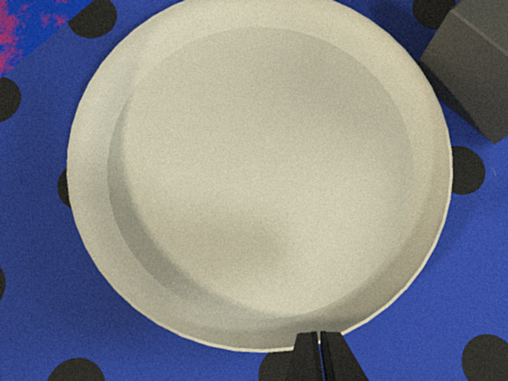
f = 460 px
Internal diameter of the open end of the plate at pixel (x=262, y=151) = 15.6 centimeters
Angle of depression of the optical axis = 74 deg
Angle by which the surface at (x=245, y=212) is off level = 0 deg
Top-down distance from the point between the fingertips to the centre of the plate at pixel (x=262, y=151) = 7.4 centimeters
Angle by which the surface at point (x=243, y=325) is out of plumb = 64 deg
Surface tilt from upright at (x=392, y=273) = 56 deg
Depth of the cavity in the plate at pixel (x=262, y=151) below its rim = 1.3 centimeters
